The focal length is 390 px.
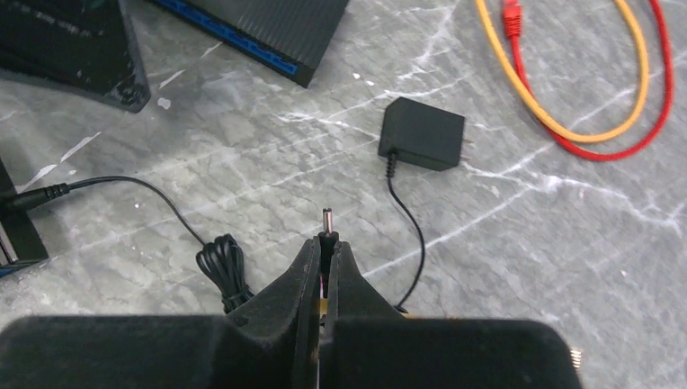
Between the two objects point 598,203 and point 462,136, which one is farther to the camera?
point 598,203

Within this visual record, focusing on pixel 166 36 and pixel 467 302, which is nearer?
pixel 166 36

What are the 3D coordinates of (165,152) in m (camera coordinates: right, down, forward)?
(-0.102, -0.024, 0.223)

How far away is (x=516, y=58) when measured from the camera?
0.984 feet

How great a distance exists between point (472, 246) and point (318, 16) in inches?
7.27

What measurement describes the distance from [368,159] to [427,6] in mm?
126

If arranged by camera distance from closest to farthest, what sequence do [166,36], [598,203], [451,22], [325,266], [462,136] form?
[325,266], [166,36], [462,136], [451,22], [598,203]

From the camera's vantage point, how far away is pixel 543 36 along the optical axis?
320 millimetres

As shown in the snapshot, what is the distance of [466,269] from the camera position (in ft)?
0.904

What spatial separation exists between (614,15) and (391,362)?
1.419 feet

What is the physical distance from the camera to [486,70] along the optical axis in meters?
0.298

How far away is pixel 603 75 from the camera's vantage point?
13.24 inches

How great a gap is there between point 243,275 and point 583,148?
0.940ft

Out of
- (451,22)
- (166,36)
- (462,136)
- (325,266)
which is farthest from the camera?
(451,22)

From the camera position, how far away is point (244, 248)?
0.758 ft

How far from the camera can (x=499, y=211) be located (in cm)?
28.9

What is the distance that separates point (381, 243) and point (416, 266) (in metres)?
0.030

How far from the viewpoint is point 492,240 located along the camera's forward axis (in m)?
0.285

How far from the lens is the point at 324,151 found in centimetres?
25.2

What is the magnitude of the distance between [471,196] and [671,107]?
239 mm

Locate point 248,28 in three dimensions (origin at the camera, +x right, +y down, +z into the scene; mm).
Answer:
(-53, -92, 218)

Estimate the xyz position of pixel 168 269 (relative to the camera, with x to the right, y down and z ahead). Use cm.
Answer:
(-9.8, 4.2, 21.7)

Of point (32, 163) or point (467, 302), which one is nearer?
point (32, 163)
